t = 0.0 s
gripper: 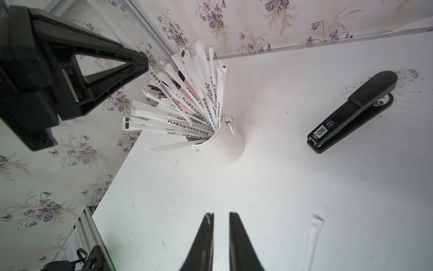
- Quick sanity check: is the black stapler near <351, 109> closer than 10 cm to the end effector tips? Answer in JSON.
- {"answer": false}
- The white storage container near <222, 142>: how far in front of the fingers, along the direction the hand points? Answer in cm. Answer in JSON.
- {"answer_cm": 19.4}
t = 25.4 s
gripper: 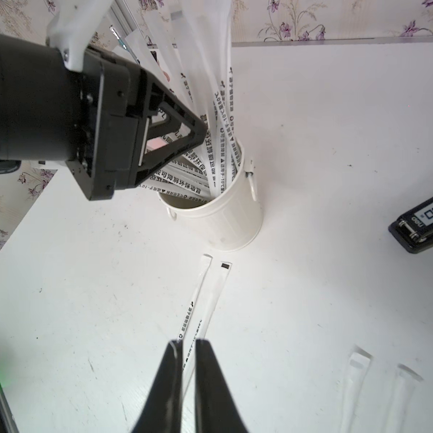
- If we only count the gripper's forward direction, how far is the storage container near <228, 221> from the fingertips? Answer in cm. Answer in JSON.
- {"answer_cm": 16.1}
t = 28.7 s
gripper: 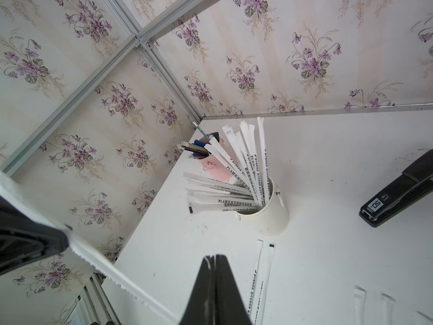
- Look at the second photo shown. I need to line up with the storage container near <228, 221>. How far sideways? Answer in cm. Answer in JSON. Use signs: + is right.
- {"right_cm": 4.5}
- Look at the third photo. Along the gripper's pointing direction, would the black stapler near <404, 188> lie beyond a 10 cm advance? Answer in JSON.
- {"answer": true}
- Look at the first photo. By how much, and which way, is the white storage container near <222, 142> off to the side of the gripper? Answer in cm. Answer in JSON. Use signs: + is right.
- {"right_cm": 0.7}
